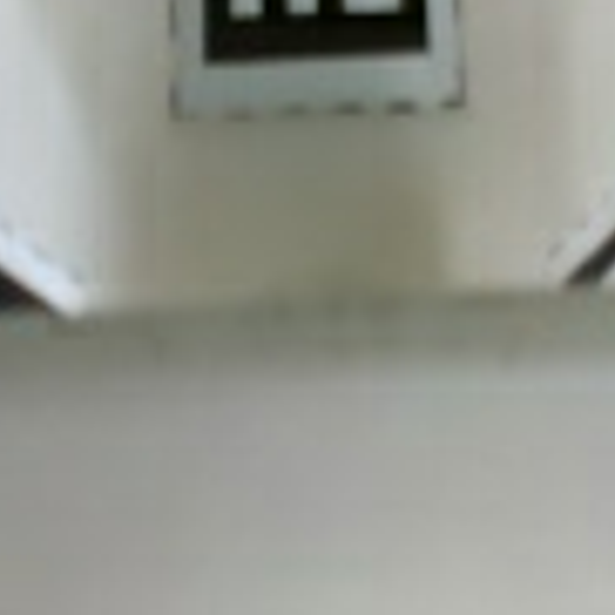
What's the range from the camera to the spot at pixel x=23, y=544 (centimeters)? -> roughly 7.9 cm
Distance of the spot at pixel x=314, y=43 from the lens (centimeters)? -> roughly 10.7 cm
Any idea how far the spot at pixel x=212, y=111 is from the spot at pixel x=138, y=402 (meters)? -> roughly 0.033 m
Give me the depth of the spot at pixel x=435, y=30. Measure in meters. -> roughly 0.108 m
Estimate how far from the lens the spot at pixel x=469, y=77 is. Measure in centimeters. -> roughly 10.9 cm
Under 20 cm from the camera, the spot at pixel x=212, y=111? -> yes
